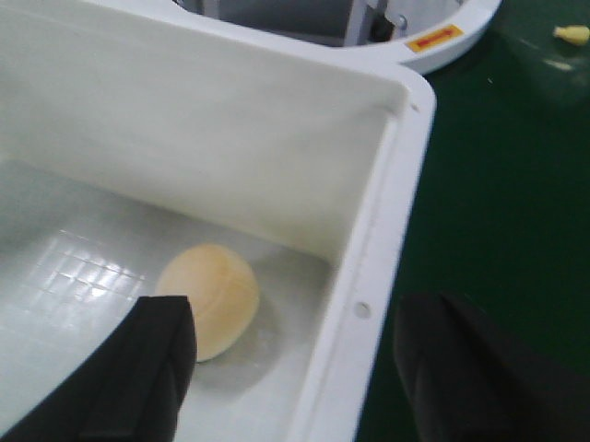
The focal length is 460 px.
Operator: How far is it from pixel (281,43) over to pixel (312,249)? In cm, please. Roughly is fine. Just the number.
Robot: 21
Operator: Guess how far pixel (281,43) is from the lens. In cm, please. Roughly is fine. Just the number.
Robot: 24
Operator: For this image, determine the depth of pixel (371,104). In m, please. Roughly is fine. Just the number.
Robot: 0.24
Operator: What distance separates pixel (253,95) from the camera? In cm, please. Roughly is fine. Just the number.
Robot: 27
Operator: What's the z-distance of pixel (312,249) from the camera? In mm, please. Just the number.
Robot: 403
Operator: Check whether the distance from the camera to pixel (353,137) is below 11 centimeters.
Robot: No.
